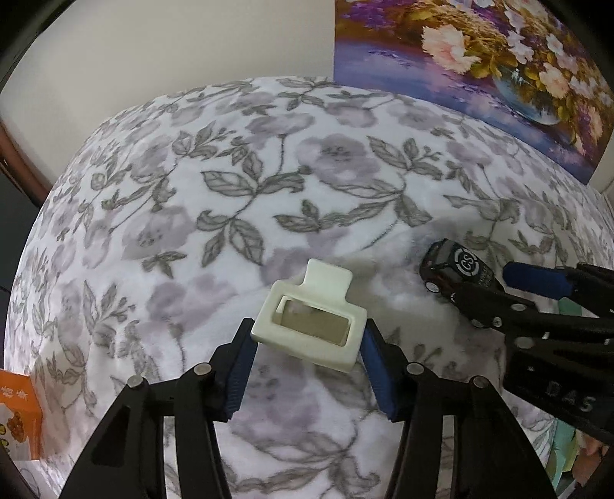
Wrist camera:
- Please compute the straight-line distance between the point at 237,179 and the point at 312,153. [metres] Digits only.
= 0.070
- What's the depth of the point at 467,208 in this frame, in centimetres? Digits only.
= 16.2
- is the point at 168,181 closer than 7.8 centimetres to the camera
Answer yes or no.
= No.
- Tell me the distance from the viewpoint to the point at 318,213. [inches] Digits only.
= 6.5
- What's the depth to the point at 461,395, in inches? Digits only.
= 2.4
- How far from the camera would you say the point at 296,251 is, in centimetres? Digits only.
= 15.4
